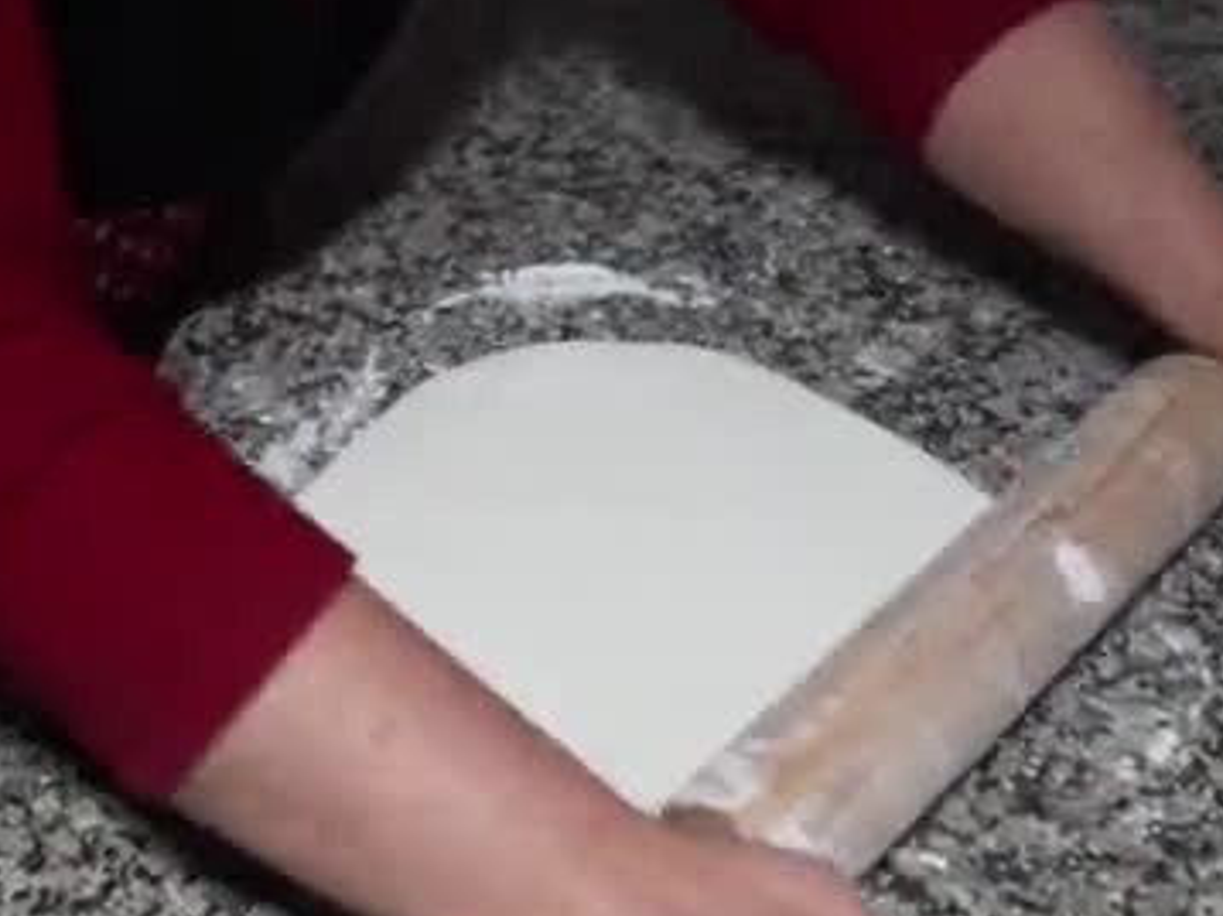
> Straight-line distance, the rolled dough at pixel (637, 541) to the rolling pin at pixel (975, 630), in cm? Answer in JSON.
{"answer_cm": 18}
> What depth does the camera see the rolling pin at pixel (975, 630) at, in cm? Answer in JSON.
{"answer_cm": 117}
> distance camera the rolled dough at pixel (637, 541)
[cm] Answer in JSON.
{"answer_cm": 131}
